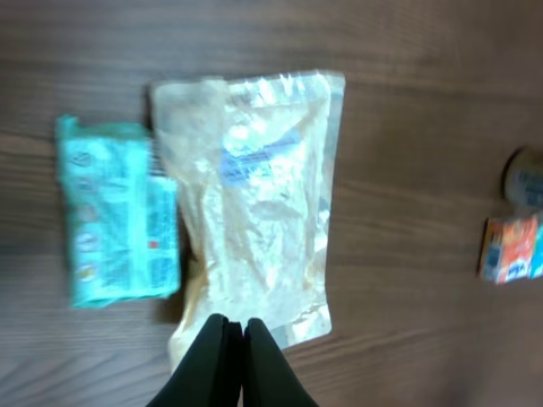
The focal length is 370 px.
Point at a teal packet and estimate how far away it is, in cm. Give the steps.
Location: (120, 219)
Edges: (111, 123), (130, 299)
Span in the image = √((130 - 111)² + (299 - 123)²) = 177 px
Real span ≈ 11.7 cm
Depth = focal length · real span / span in the image = 370 · 11.7 / 177 = 24.5 cm
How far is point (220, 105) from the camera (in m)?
0.241
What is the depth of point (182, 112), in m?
0.233
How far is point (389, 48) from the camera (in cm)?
31.0
